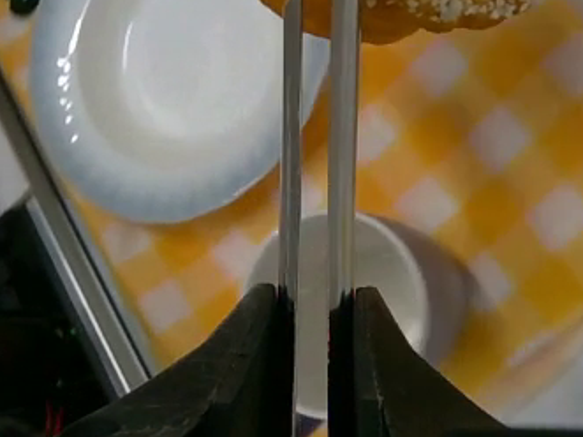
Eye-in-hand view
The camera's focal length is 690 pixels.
(1) How much distance separates the camera from the spot at pixel 562,199?
Solution: It's about 30.6 centimeters away.
(2) How far does the spot at pixel 578,337 sit from the spot at pixel 184,194?
Solution: About 21.6 centimeters, straight-line.
(3) Tell me how far it is between the spot at pixel 560,23 and the spot at pixel 279,120.
Solution: Estimated: 14.6 centimeters.
(4) Which is farther from the spot the photo was taken from, the spot at pixel 184,194 or the spot at pixel 546,214?
Solution: The spot at pixel 184,194 is the more distant one.
